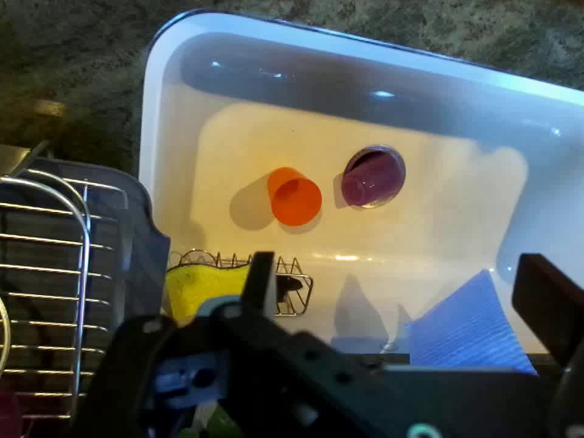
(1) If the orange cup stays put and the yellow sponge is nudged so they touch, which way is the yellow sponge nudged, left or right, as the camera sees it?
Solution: right
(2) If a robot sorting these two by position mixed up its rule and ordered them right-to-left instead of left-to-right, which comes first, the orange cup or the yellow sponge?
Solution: the orange cup
